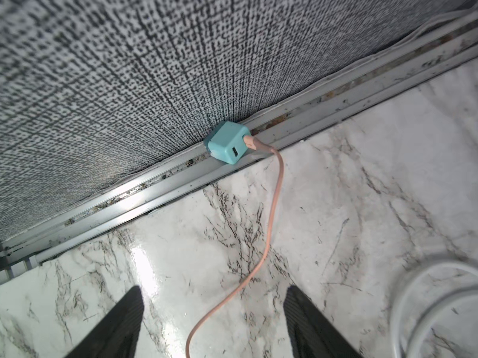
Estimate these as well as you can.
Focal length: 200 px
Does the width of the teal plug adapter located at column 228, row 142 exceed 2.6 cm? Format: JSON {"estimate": true}
